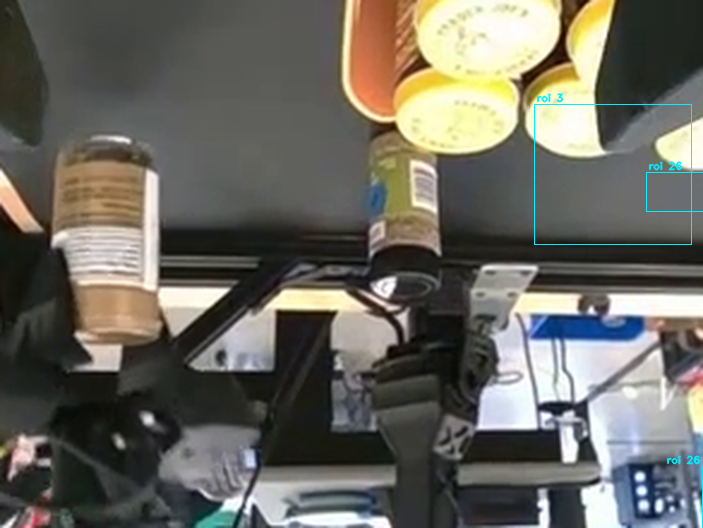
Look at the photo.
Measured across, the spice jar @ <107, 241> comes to 5.8 centimeters.
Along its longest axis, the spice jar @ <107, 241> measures 12.0 centimeters.
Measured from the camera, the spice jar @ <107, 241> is 43.1 centimeters away.
